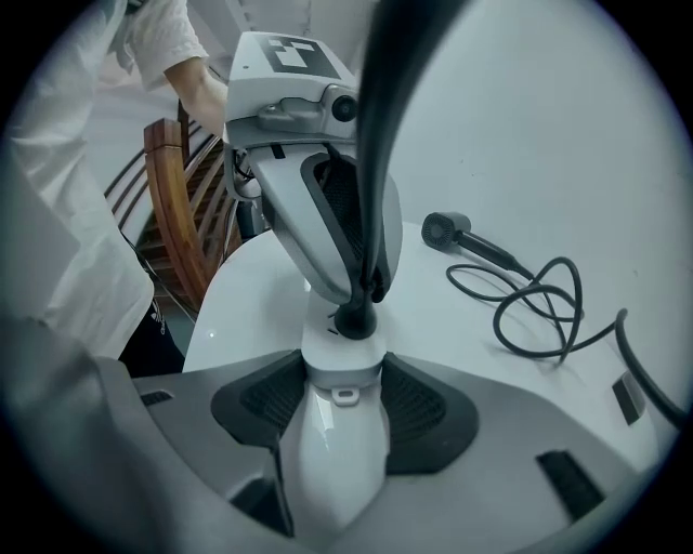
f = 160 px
Is it the case that the spot at pixel 399,173 lies farther from the camera than the black plug at 354,317? (Y/N)
Answer: Y.
Is it the case that the spot at pixel 271,163 lies farther from the camera than the spot at pixel 461,293? (Y/N)
Answer: N.
Is it the case that the spot at pixel 297,203 lies farther from the camera than the spot at pixel 373,334? (Y/N)
Answer: N.
Is it the case that the spot at pixel 242,189 lies farther from the camera than the spot at pixel 251,328? (Y/N)
Answer: N.
I'm wondering how far the spot at pixel 399,173 is from the spot at pixel 461,293.
Answer: 30.8 inches.
